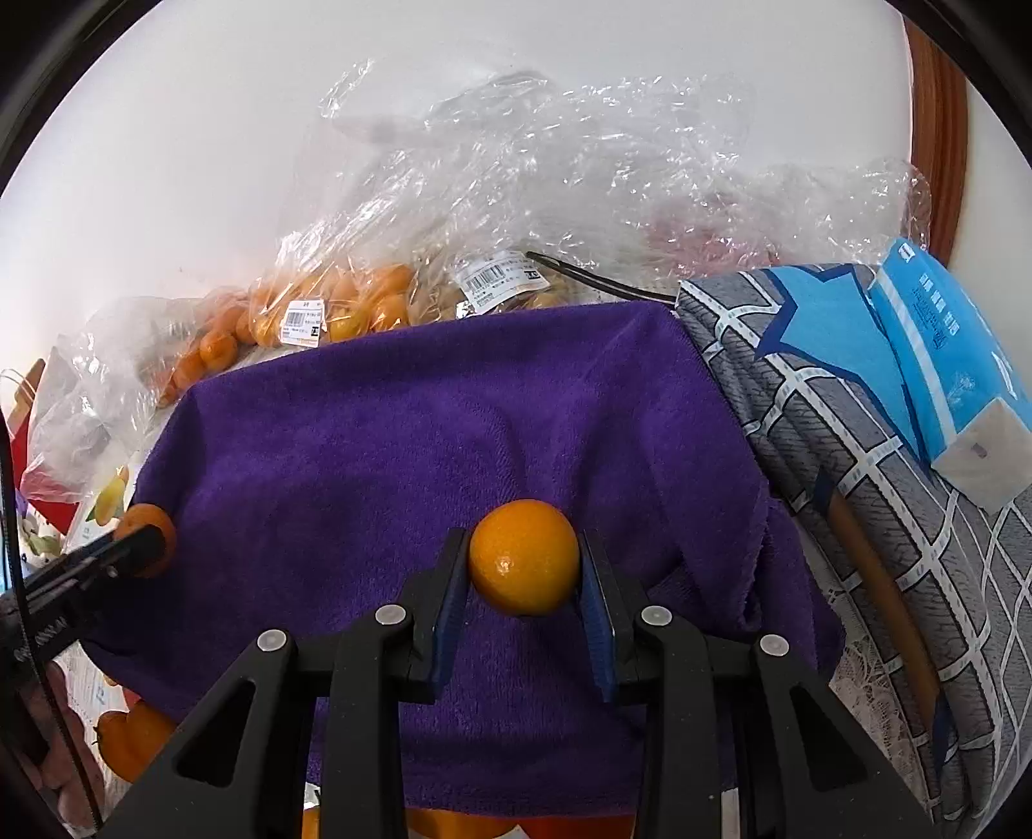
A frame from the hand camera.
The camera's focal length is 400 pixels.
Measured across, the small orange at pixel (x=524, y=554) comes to 2.9 cm.
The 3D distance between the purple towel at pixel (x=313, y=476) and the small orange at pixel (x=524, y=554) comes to 14.5 cm.
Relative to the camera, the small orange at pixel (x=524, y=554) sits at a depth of 9.7 cm.
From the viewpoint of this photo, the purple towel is 18.9 cm away.
